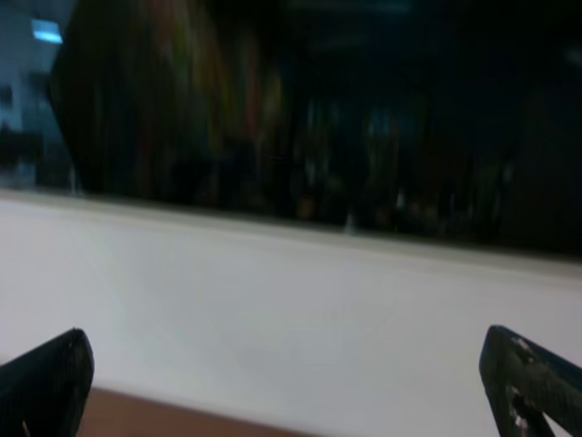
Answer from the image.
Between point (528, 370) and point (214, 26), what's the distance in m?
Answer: Approximately 0.723 metres
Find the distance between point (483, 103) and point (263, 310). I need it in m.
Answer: Approximately 0.500 metres
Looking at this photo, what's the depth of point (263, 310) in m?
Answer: Approximately 0.704 metres
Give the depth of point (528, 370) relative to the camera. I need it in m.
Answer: Approximately 0.074 metres
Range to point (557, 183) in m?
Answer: Approximately 0.629 metres
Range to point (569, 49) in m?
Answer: Approximately 0.590 metres
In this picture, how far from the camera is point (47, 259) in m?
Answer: Approximately 0.760 metres
